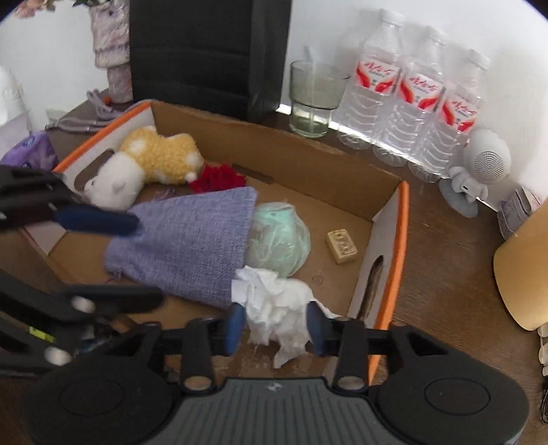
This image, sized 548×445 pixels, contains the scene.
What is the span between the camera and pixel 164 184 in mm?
284

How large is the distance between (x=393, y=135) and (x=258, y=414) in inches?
15.25

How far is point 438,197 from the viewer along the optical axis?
0.342 m

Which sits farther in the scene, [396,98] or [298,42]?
[298,42]

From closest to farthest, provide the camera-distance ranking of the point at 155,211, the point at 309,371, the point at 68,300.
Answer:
the point at 68,300
the point at 309,371
the point at 155,211

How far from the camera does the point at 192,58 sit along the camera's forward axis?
31.5 cm

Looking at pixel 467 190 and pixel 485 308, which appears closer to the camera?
pixel 485 308

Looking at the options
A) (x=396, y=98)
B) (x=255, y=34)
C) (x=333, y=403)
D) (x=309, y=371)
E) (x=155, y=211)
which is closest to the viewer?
(x=333, y=403)

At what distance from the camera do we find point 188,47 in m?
0.302

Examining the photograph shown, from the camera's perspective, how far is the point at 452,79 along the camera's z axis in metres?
0.247

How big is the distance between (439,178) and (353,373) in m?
0.402

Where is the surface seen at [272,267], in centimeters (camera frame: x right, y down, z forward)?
(-0.1, 3.4, 19.4)

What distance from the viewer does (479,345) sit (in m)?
0.197

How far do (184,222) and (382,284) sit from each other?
0.533 ft

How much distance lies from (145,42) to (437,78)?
1.443ft

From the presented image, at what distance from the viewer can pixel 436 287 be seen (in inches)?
9.50

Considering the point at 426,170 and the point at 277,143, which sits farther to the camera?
the point at 426,170

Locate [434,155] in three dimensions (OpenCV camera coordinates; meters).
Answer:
(0.238, -0.105, 0.327)

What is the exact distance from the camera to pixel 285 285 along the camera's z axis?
0.144 meters

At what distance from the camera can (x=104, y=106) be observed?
0.386 metres

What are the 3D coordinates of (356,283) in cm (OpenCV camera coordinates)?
(7.9, 5.7, 23.5)

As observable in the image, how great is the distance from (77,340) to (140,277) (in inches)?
5.30

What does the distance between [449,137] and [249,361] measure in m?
0.367
